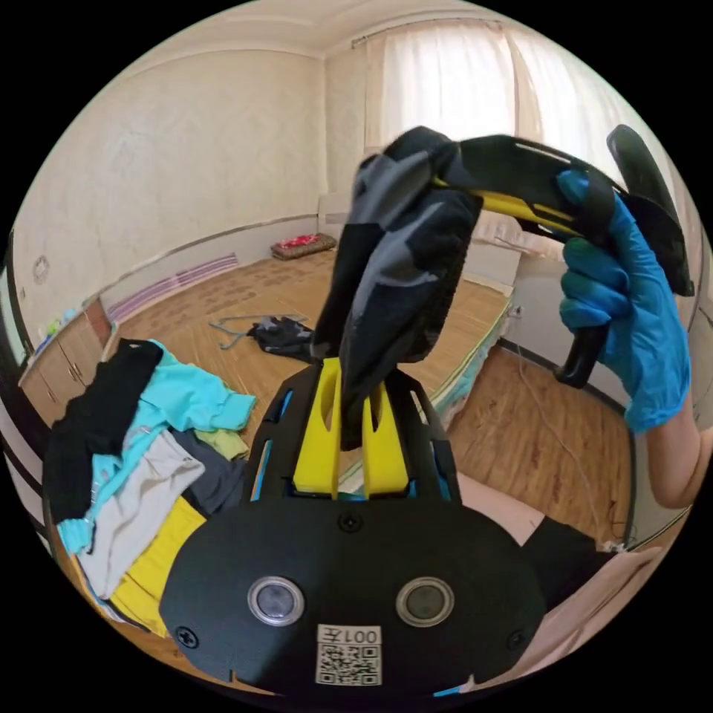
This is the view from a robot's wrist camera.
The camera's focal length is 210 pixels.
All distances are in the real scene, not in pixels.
Input: Judging from the image, how far is the spot at [203, 206] from the spot at [255, 279]? A rough figure will do. Reply in plain English.
Output: Around 88 centimetres, point to point.
Input: For this image, determine the depth of the spot at [249, 295]. A rough figure will do. Reply in plain English.
Output: It's roughly 99 centimetres from the lens.
Input: So how far away from us is the spot at [255, 279] in this picture? A rough figure will do. Reply in plain English.
Output: Approximately 121 centimetres.
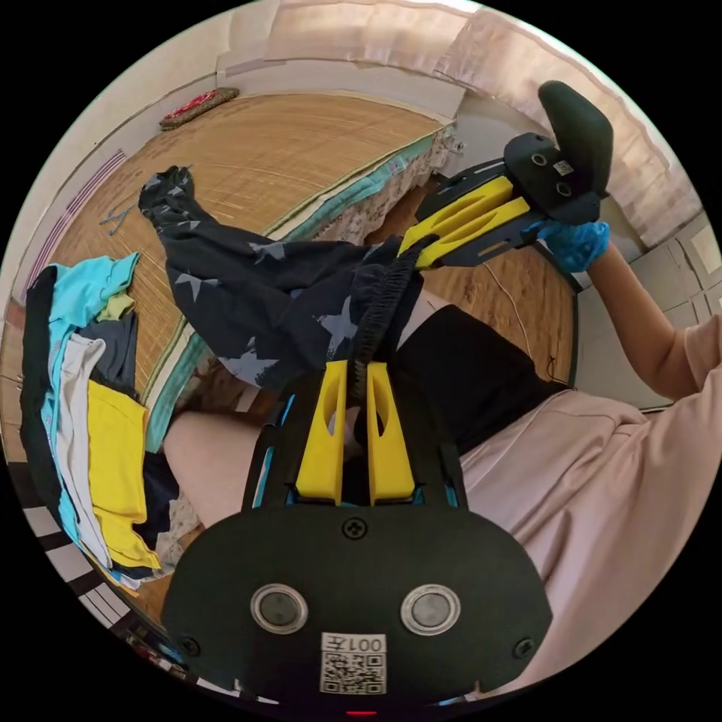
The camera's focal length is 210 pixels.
Input: Judging from the image, how far is the spot at [299, 275] from the spot at [205, 264]? A rough figure will do. Reply in plain English.
Output: Around 14 centimetres, point to point.
Input: For this image, determine the depth of the spot at [467, 399]. A rough figure will do. Reply in plain English.
Output: It's roughly 18 centimetres from the lens.
Input: So how far away from us is the spot at [476, 369] in this picture? A rough figure will do. Reply in plain English.
Output: Approximately 19 centimetres.
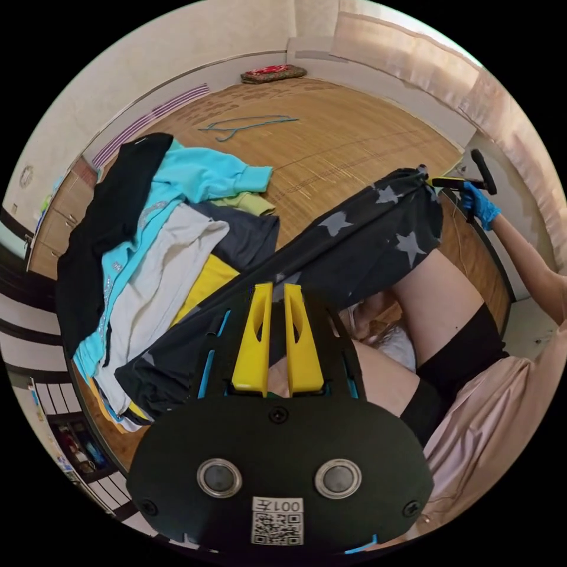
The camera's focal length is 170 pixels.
Input: Judging from the image, how far is the spot at [392, 233] from the spot at [143, 357]? A rough figure will do. Reply in plain English.
Output: Around 49 centimetres, point to point.
Input: For this image, determine the depth of the spot at [306, 346]. A rough figure will do. Reply in plain English.
Output: It's roughly 8 centimetres from the lens.
Input: So how far away from us is the spot at [183, 305] in this picture? A rough figure will do. Reply in plain English.
Output: Approximately 25 centimetres.
